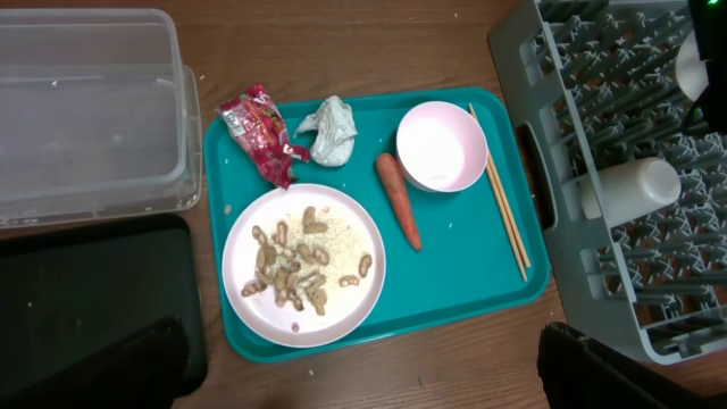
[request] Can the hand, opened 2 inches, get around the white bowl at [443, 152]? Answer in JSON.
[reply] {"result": false}
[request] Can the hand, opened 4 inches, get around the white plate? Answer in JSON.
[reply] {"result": false}
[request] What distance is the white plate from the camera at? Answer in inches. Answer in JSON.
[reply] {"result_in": 16.5}
